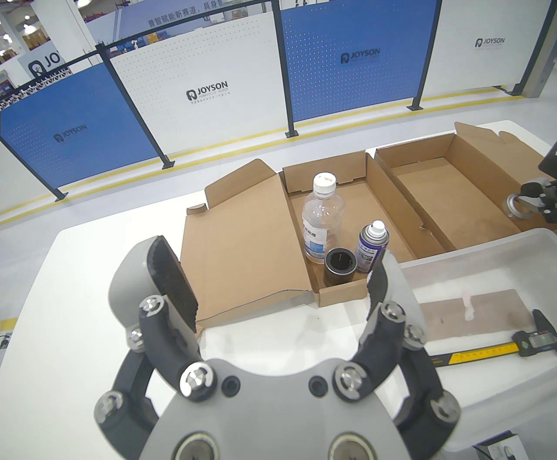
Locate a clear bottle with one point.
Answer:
(321, 218)

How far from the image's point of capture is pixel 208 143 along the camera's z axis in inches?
92.17

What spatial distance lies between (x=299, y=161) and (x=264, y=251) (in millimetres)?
1792

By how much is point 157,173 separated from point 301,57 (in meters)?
1.885

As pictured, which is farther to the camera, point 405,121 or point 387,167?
point 405,121

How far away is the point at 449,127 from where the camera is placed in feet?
6.313

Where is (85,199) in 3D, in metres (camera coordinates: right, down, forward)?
(-2.220, -0.471, 2.348)

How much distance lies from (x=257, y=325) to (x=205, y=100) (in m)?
2.323

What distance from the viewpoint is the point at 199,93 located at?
6.371ft

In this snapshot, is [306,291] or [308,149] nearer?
[306,291]

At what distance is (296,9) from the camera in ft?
5.160

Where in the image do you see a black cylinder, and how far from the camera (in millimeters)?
[340, 266], 344 millimeters

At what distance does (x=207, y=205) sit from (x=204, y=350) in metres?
0.341

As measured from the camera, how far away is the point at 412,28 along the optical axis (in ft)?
5.633

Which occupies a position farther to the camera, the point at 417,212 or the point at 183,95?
the point at 183,95

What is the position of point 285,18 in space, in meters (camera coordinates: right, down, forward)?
(0.091, -1.829, 1.611)

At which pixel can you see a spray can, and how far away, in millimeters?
(372, 244), 312 millimeters

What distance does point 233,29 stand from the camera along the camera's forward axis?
1.629 m

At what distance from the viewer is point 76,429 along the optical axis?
0.299 meters

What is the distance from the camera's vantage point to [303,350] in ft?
1.072
